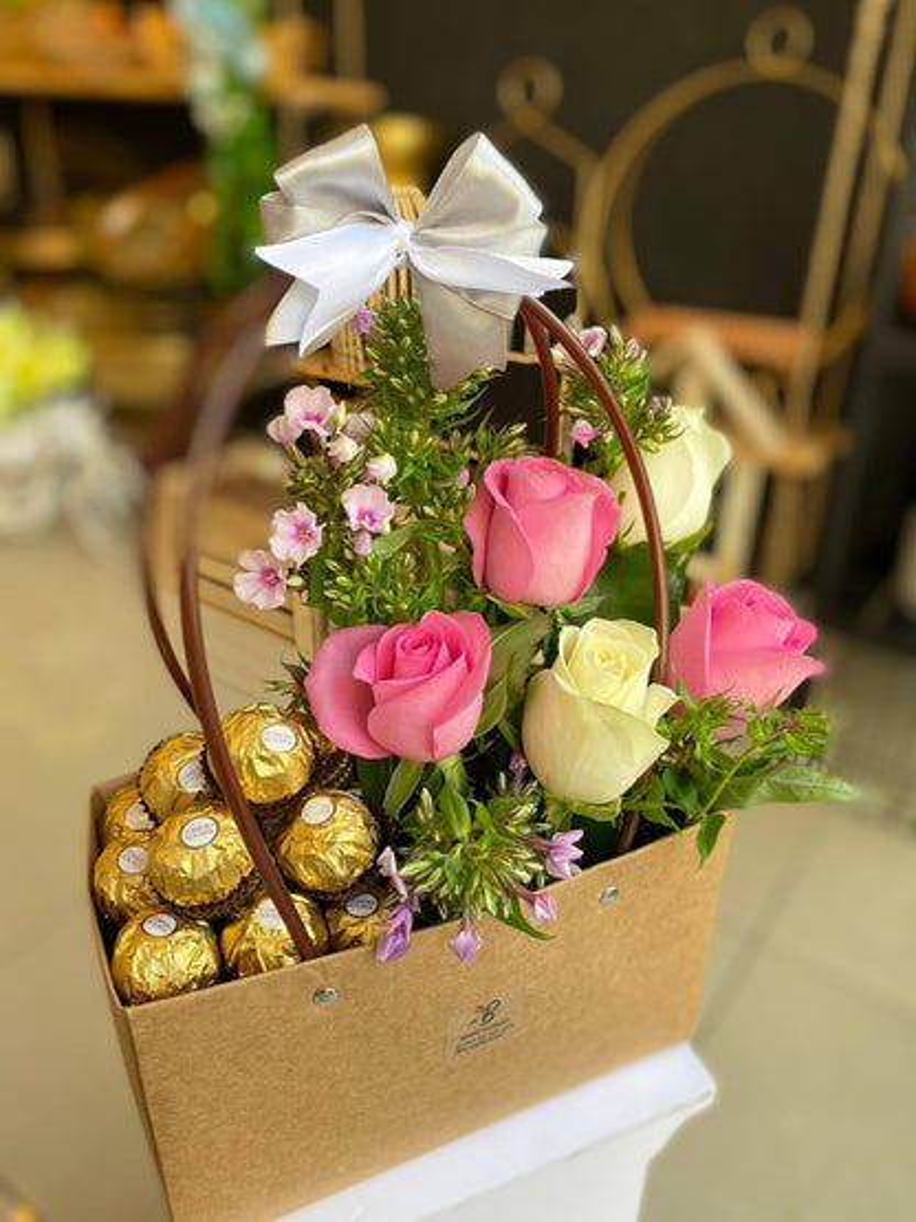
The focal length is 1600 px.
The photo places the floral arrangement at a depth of 51.9 cm.
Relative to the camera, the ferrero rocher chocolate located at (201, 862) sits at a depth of 51.3 cm.
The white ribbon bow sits 47.8 cm from the camera.
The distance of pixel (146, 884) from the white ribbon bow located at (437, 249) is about 22.9 cm.
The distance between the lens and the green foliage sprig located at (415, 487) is 52.0 cm.
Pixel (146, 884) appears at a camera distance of 53.5 cm.
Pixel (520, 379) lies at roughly 55.9 cm from the camera.
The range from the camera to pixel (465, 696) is 47.4 cm.
